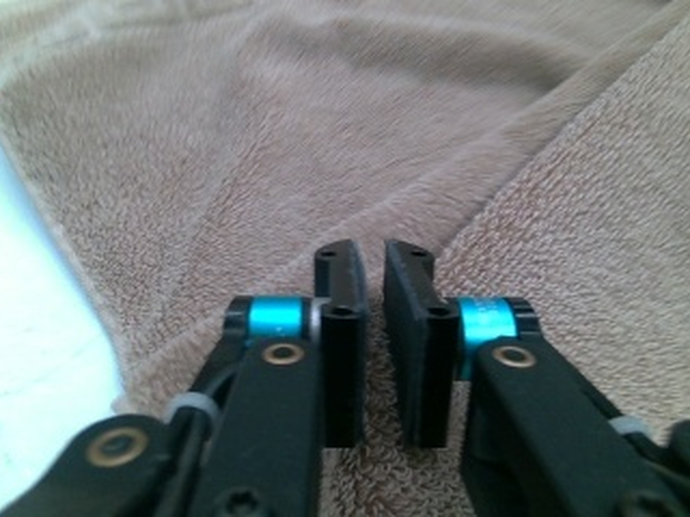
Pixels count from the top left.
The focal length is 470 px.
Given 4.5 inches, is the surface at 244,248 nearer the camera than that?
No
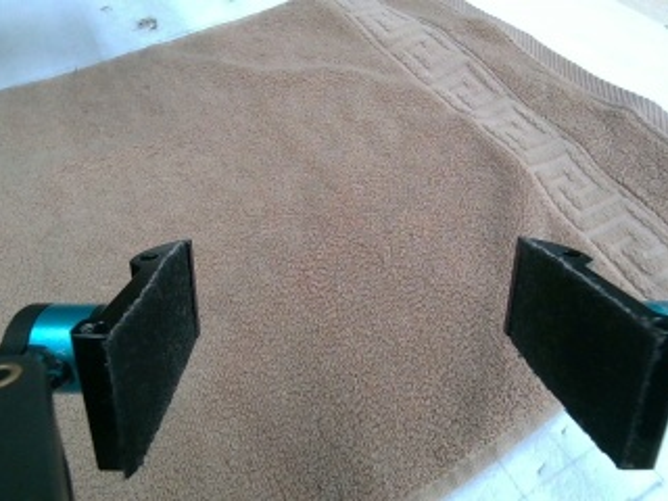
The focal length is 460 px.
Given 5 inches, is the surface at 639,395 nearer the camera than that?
Yes
